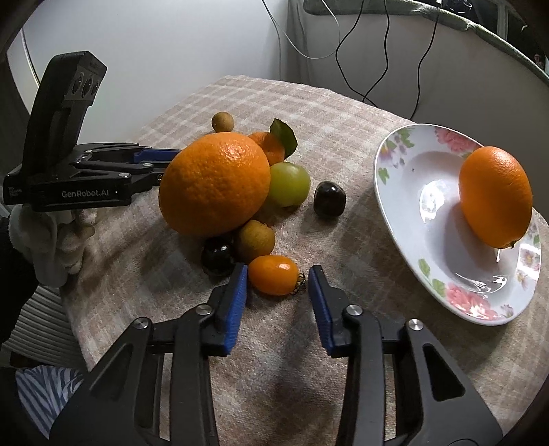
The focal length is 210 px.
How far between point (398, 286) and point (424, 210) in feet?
0.208

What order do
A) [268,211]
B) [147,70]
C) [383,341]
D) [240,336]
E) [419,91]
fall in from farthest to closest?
[419,91] > [147,70] > [268,211] > [240,336] > [383,341]

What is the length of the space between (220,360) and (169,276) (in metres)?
0.069

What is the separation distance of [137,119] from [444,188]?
469 mm

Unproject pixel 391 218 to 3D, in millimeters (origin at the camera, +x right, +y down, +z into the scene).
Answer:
(64, 1, 105)

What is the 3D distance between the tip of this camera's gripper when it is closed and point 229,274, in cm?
3.2

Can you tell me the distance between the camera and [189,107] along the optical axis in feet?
0.993

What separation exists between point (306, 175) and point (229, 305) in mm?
106

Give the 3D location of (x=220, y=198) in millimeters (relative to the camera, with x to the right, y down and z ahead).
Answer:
(-28, -9, 103)

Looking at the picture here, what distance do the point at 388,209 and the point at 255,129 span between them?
0.175 m

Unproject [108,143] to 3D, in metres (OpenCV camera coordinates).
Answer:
(-0.176, -0.077, 0.159)

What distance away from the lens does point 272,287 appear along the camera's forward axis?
0.364 feet

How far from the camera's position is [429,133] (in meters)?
0.146

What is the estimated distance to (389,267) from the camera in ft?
0.396

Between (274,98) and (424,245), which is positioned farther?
(274,98)

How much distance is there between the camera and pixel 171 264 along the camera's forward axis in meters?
0.139

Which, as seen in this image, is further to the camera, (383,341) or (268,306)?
(268,306)

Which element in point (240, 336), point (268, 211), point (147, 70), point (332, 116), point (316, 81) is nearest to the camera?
point (240, 336)

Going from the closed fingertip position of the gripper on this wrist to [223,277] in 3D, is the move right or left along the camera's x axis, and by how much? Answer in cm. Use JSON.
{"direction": "left", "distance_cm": 3.5}

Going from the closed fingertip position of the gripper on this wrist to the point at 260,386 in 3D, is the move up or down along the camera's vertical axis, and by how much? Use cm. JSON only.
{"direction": "down", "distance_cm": 5.7}

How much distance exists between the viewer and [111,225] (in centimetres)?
17.3

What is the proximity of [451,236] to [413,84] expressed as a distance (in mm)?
443

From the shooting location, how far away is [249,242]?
122 mm

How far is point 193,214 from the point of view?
0.104 meters

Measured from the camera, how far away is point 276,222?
0.498 ft

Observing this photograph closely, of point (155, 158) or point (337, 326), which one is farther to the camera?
point (155, 158)

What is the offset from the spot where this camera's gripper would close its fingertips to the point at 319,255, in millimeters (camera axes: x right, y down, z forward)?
(27, -11, 4)
